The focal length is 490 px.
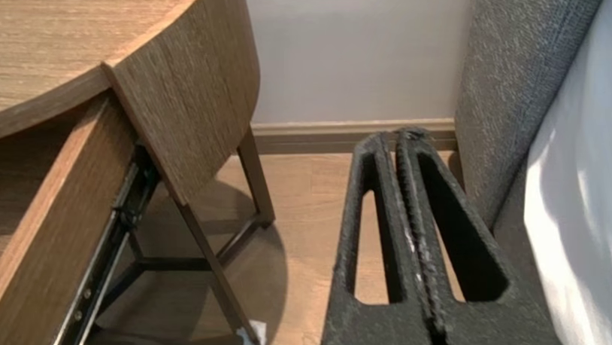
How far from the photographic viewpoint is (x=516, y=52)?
0.446 m

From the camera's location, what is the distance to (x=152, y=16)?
0.328 m

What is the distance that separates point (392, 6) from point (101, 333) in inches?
30.93

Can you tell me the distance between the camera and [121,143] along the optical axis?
0.347 meters

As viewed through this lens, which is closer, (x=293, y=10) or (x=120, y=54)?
(x=120, y=54)

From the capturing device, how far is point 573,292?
447mm

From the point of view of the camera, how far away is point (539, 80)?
0.409 metres

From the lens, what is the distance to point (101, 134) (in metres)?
0.326

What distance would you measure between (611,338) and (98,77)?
0.430 m

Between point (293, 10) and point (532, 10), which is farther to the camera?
point (293, 10)

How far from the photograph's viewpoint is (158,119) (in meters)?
0.343

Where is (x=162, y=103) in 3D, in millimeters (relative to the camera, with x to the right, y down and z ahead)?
(-99, -48, 338)

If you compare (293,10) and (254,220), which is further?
(254,220)

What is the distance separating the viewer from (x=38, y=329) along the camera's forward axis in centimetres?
28.3

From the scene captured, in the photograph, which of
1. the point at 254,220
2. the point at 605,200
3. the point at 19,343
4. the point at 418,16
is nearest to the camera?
the point at 19,343

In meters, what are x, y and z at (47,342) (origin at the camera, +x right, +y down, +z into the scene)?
(-0.149, 0.098, 0.288)

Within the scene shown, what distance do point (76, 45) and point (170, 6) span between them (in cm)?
6.7

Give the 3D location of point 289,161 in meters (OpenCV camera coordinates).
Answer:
(-0.041, -0.027, 1.192)

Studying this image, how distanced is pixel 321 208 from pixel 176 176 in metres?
0.734

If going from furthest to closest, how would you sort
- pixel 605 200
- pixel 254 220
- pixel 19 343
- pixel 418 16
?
pixel 254 220 → pixel 418 16 → pixel 605 200 → pixel 19 343

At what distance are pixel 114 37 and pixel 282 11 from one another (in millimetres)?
461

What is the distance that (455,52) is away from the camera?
2.485 ft

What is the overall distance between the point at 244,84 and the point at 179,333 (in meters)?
0.668
